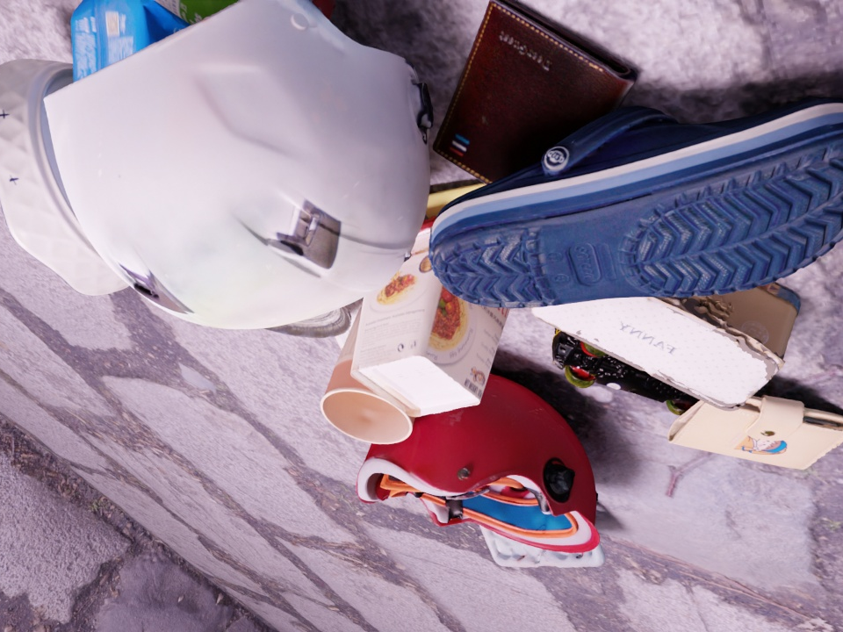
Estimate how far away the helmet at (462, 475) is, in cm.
79.0
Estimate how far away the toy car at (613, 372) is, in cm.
63.7
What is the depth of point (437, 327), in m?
0.574
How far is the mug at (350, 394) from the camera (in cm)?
73.0
